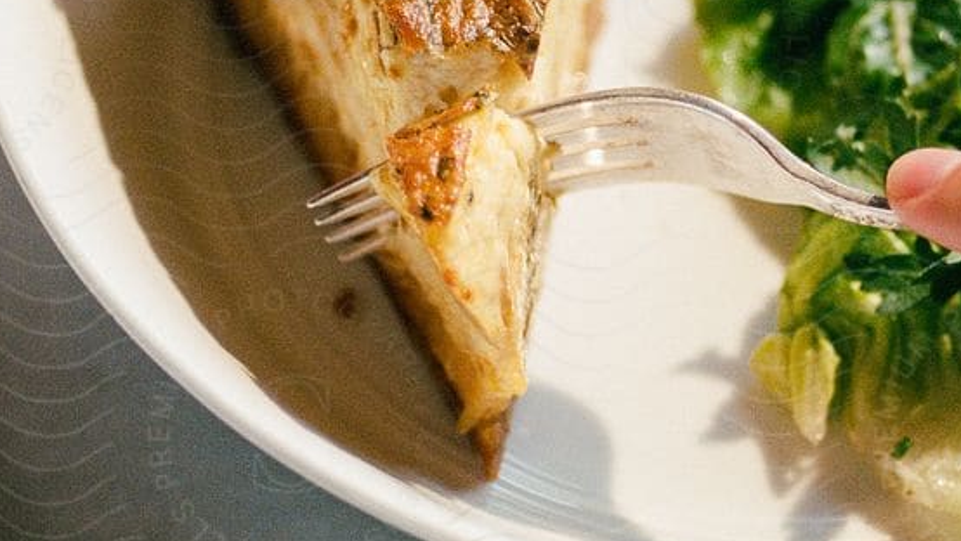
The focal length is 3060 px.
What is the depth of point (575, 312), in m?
0.44
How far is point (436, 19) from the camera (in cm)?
42.4
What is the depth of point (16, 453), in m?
0.43
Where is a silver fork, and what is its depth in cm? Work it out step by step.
Position in the image: (630, 165)
Endpoints: (313, 202), (875, 189)
Size in pixels = sqrt((875 - 313)^2 + (202 - 189)^2) = 562 px
True size: about 7.8 cm
Distance = focal length * true size / size in pixels = 3060 * 7.8 / 562 = 42.5 cm
